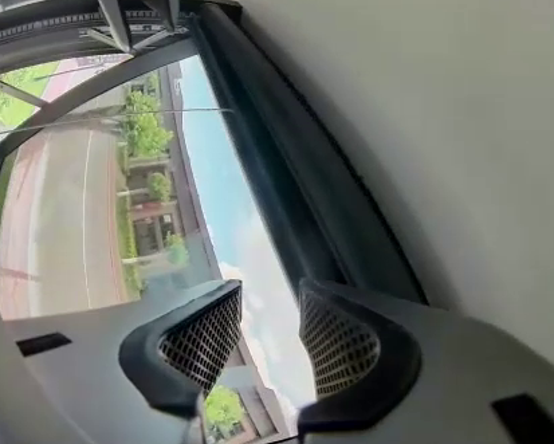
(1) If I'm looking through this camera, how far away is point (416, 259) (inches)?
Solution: 9.0
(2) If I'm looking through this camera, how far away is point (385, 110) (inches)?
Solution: 8.0
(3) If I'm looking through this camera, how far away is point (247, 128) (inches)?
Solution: 7.9
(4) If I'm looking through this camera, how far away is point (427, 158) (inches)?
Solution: 7.2
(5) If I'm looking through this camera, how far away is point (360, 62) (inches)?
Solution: 7.9
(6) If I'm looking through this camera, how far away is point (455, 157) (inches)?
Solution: 6.2
